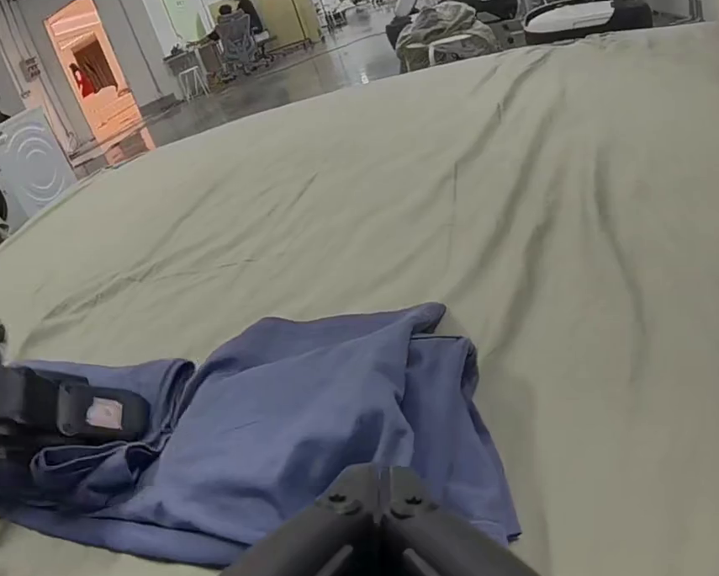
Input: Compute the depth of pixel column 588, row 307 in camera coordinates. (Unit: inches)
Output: 11.0 in
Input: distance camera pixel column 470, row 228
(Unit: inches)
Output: 15.8 in
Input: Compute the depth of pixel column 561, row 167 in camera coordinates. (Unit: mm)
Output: 442 mm
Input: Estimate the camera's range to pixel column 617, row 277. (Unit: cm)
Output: 29.2 cm
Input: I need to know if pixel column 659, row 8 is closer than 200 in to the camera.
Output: yes
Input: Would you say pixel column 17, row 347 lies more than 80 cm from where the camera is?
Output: no
